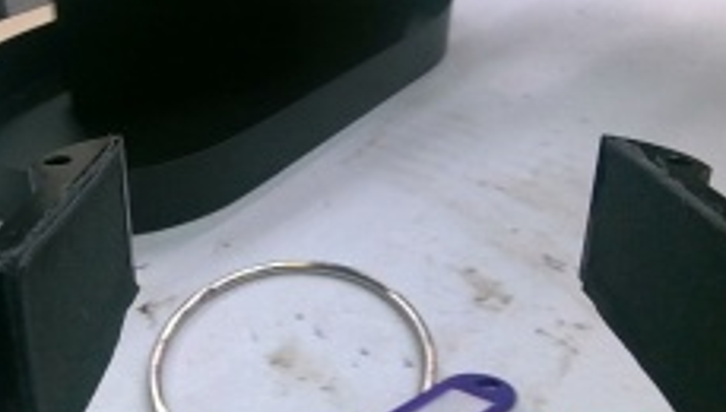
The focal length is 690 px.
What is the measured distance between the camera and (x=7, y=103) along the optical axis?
0.326m

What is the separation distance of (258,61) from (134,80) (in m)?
0.071

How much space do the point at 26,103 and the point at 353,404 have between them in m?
0.236

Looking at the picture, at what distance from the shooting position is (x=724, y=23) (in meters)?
0.446

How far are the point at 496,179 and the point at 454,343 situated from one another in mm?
97

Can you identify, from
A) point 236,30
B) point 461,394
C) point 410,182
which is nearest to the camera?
point 461,394

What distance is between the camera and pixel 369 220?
0.899 ft

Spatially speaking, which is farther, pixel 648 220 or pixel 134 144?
pixel 134 144

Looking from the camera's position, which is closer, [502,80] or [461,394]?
[461,394]

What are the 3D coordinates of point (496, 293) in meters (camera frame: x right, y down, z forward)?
(0.046, 0.030, 0.246)

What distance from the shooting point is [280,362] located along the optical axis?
0.216 meters

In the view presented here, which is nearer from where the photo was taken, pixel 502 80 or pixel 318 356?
pixel 318 356

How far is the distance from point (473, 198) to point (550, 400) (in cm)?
10.0

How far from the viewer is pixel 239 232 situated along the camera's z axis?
264mm

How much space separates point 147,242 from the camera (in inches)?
10.13

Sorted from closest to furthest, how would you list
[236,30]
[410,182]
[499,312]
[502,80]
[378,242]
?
[499,312]
[378,242]
[410,182]
[236,30]
[502,80]

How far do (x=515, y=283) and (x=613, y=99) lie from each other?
156 mm

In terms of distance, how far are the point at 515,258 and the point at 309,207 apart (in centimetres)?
8.2

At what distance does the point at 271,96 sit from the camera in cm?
35.0

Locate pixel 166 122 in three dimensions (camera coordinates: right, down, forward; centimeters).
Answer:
(-9.6, -4.1, 32.6)

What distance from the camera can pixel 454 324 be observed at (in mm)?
233

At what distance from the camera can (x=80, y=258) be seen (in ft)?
0.269

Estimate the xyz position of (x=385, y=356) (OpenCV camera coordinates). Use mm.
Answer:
(6, 47, 221)
